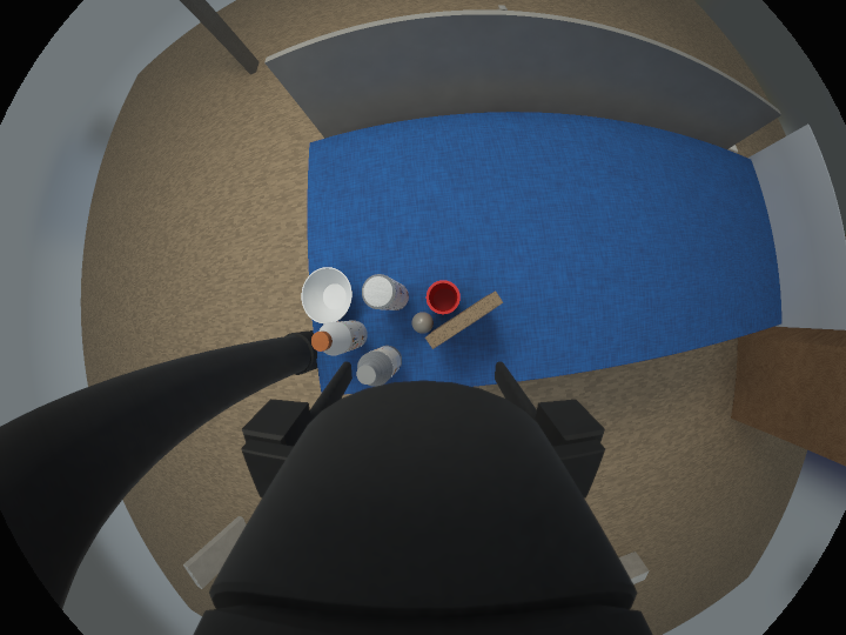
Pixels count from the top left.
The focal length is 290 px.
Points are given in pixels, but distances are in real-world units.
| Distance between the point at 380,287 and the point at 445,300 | 15.8 cm |
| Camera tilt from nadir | 6 deg |
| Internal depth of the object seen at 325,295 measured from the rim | 4.2 cm |
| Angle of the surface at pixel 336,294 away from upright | 90 deg |
